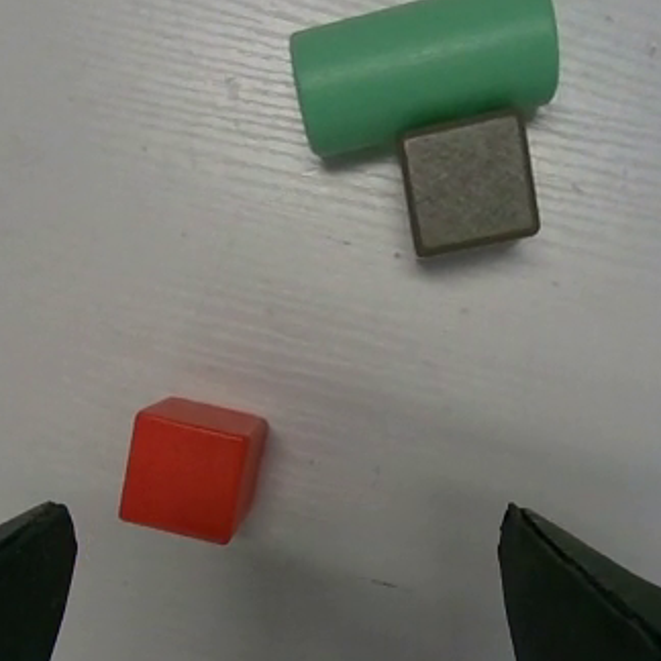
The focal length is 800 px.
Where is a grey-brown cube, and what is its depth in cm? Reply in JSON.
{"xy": [472, 180], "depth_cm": 18.4}
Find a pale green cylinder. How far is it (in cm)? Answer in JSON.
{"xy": [425, 62], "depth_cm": 18.2}
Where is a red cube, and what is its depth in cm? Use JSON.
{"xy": [192, 470], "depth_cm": 20.3}
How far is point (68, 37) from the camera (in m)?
0.215
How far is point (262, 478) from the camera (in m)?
0.232
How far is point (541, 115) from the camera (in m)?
0.206
